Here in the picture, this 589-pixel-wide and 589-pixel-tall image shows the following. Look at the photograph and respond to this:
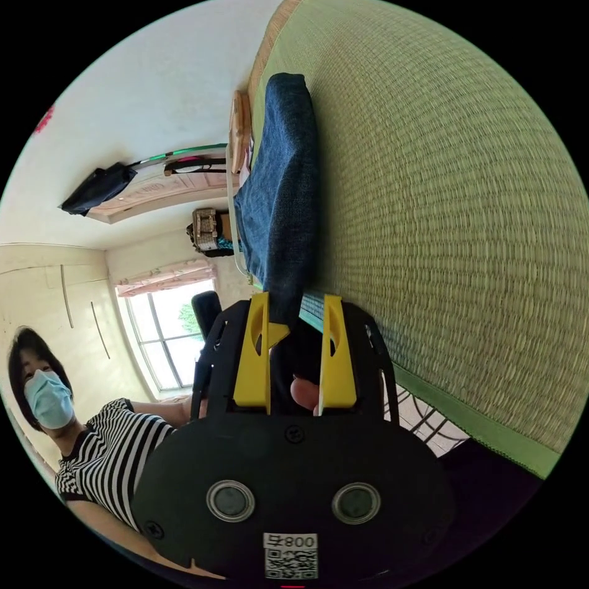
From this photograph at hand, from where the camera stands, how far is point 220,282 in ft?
13.12

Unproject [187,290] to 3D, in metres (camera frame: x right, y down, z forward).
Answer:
(-2.654, -0.114, 3.864)

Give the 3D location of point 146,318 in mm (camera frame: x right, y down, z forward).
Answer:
(-3984, 607, 3659)

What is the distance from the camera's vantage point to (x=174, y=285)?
11.699 ft

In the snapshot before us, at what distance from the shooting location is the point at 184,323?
13.110 ft

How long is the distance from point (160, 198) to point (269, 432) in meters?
3.34

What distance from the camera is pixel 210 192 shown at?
2.35 m

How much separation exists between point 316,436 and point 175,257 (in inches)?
177.71

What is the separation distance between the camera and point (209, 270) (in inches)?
149.91

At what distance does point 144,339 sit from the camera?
3.71 m

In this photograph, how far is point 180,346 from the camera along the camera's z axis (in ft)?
13.32

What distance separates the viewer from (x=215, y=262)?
12.684 feet

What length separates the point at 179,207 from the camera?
2.38m

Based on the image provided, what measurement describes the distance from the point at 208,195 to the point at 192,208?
0.50 meters

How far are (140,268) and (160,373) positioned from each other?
312.4cm

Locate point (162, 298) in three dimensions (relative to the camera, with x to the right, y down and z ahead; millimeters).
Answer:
(-3352, 63, 3697)

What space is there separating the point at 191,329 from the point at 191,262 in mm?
1741
